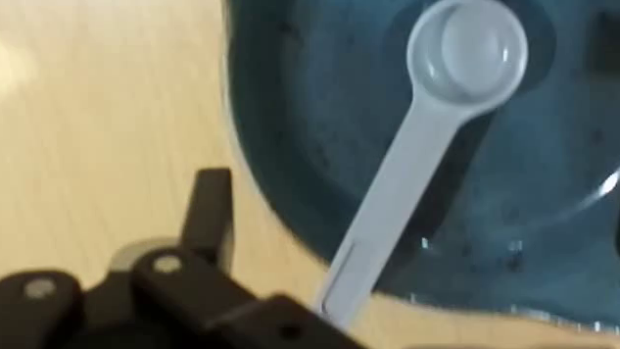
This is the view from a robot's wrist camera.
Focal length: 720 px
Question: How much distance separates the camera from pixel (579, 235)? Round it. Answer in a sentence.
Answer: I'd say 29 centimetres.

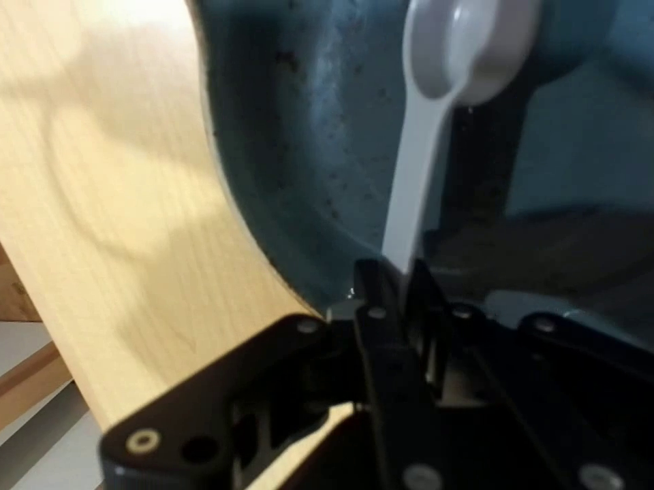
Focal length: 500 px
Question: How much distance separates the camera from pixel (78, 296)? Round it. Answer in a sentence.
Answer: I'd say 30 centimetres.

